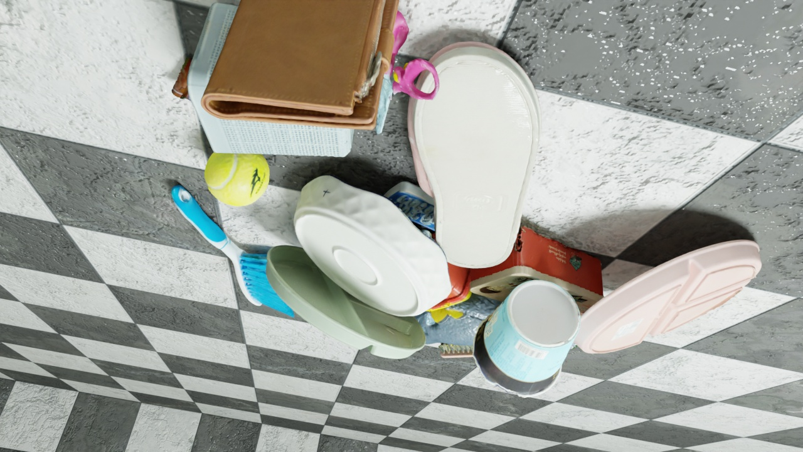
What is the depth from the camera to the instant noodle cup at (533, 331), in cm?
64.8
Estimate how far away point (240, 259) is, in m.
0.786
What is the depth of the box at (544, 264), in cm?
70.2
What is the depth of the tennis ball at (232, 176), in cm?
59.9
